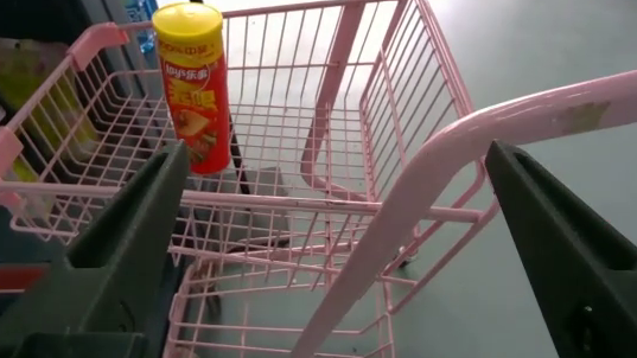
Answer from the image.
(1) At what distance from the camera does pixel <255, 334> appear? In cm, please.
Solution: ~86.3 cm.
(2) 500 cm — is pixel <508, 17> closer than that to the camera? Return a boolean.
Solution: True
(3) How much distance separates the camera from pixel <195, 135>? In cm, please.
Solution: ~44.3 cm.
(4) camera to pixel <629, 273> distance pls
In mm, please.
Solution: ~75 mm.
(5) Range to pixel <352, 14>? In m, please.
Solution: ~0.534 m.
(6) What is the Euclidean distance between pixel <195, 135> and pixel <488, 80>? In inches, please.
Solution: ~60.9 in.
